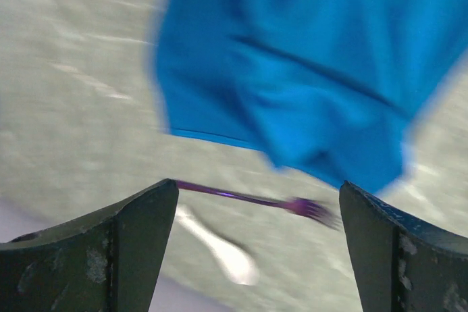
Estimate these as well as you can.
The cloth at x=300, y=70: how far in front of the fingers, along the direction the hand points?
13.9 cm
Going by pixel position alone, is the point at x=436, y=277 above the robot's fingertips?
No
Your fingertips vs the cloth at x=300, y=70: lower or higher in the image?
Lower
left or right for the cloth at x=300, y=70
Right
